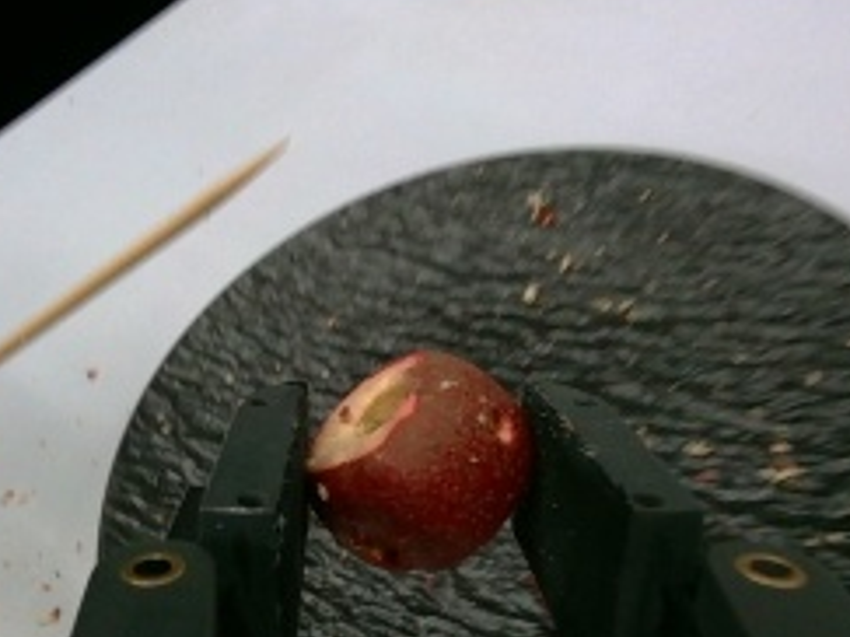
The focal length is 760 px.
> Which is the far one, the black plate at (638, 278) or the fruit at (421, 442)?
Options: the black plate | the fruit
the black plate
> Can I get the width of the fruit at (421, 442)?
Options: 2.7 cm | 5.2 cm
2.7 cm
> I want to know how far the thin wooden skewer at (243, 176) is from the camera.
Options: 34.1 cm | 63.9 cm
34.1 cm
